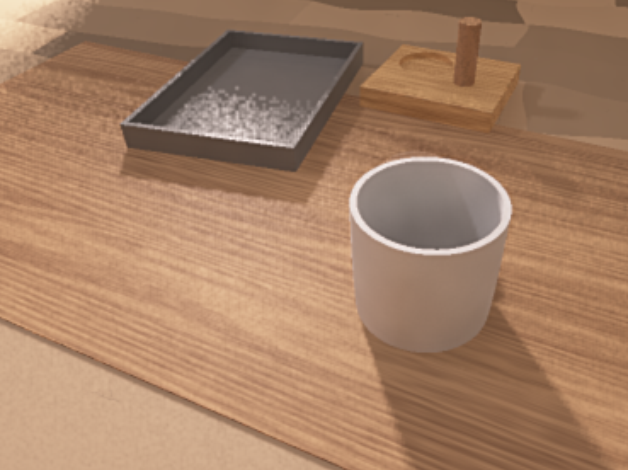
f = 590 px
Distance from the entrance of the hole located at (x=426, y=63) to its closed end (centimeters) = 0.5
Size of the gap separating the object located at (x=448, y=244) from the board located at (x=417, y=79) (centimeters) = 11.9
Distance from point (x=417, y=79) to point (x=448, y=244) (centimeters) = 16.2
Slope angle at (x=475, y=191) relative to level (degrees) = 90
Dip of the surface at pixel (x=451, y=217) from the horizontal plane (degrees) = 89
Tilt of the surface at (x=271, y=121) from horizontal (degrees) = 0
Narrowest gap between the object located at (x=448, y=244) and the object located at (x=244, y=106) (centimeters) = 8.8
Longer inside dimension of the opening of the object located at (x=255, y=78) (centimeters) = 14.3
